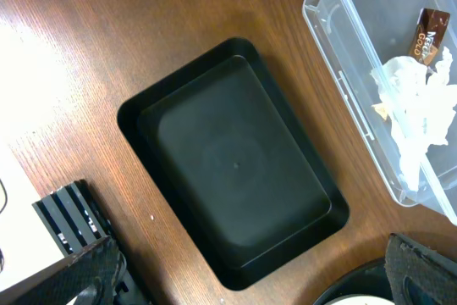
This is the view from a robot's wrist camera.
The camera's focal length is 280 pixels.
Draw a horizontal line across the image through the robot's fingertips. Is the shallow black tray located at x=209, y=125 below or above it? Above.
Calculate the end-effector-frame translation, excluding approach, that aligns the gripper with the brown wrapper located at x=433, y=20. Right by 23.4 cm; up by 7.1 cm.
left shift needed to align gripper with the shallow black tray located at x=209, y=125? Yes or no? Yes.
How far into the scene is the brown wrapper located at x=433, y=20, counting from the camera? Approximately 35.5 cm.
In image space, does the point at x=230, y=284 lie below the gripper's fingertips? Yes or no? Yes.
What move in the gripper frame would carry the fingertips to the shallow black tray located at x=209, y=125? Left by 5.9 cm; down by 5.5 cm; forward by 27.0 cm.
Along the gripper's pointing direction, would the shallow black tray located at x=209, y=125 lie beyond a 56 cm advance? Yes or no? No.
